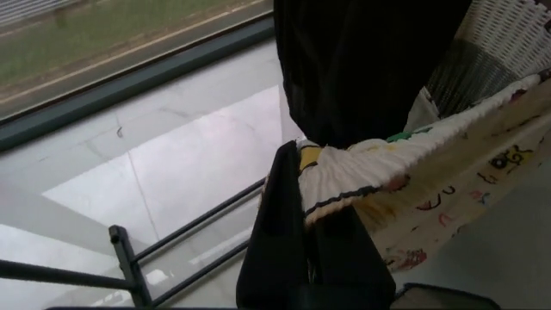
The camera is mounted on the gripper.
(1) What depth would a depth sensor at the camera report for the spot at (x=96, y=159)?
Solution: It's roughly 0.971 metres from the lens.
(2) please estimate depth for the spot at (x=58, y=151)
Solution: Its depth is about 0.993 metres.
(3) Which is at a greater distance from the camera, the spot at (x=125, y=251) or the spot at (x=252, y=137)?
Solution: The spot at (x=252, y=137) is farther.
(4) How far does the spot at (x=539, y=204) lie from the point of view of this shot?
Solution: That's 0.835 metres.
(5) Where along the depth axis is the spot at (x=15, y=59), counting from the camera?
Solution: That's 0.881 metres.
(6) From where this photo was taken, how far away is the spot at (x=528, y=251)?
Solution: About 0.772 metres.
